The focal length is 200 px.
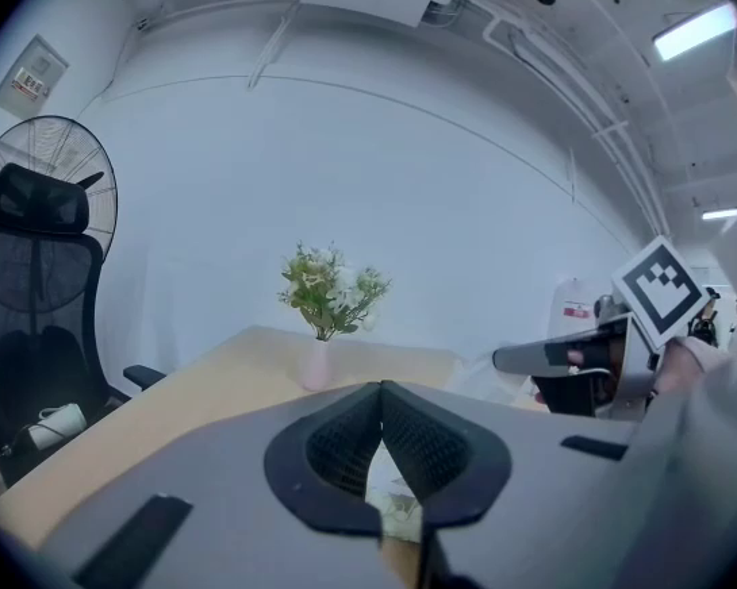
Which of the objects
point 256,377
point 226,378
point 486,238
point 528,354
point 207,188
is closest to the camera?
point 528,354

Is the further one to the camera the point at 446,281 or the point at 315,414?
the point at 446,281

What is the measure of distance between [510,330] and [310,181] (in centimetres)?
140.9

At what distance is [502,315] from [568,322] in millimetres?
611

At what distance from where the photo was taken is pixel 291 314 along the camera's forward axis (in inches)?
35.07

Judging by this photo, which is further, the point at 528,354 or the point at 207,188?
the point at 207,188

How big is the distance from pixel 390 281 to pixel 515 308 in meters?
0.848

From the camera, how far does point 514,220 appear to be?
107.3 centimetres

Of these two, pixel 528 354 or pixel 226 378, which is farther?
pixel 226 378

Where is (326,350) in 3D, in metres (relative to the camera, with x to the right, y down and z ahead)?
(-0.097, 0.130, 0.460)

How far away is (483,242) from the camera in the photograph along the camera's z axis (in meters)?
1.034

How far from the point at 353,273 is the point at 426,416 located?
14.03 inches

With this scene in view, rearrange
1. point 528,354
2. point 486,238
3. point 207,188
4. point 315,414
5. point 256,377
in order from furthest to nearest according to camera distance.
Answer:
point 486,238, point 207,188, point 256,377, point 528,354, point 315,414

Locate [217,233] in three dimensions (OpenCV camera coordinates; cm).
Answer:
(-71.1, -28.0, 81.3)

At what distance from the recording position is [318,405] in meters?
0.084

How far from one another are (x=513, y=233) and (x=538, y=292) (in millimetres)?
462

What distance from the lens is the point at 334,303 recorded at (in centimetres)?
39.1

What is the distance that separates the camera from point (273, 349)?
643mm

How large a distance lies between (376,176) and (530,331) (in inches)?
54.09

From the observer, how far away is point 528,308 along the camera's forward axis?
112.2 centimetres

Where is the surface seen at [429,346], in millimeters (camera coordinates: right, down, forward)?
(311, 270, 1005)

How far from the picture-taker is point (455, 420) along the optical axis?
67 mm

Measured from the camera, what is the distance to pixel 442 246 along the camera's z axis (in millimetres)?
992
